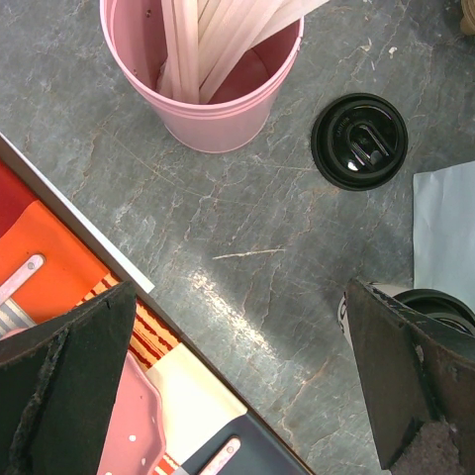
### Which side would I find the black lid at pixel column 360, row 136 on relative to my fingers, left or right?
right

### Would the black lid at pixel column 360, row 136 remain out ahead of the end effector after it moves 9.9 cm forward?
yes

